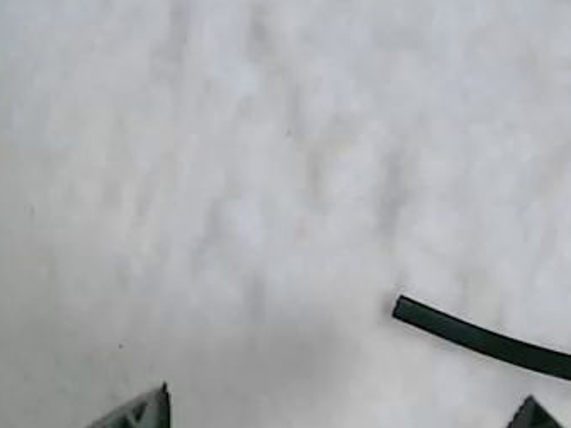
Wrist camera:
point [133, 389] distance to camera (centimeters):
15.3
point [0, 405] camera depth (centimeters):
15.3
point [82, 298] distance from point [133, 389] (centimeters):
2.2
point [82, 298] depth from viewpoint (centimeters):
15.8
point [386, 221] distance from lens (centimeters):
16.0
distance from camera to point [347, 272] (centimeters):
15.8
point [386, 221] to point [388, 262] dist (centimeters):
0.8
